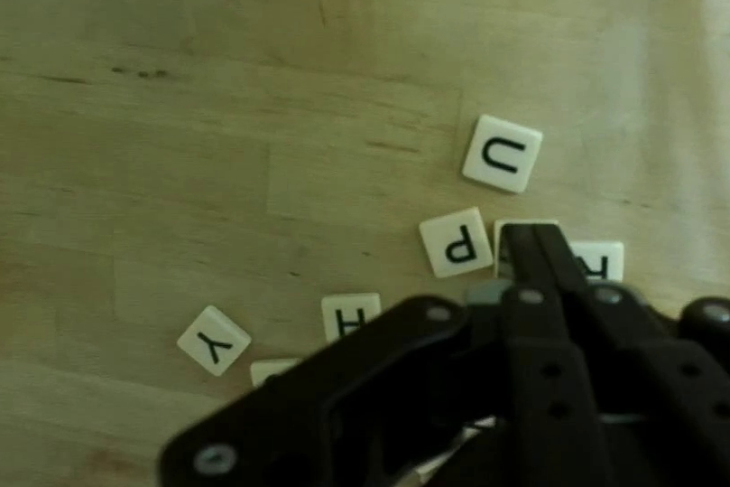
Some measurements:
Can you estimate how wide the tile near 216,340 actually is?
1.8 cm.
please estimate depth for the tile near 216,340
21.9 cm.
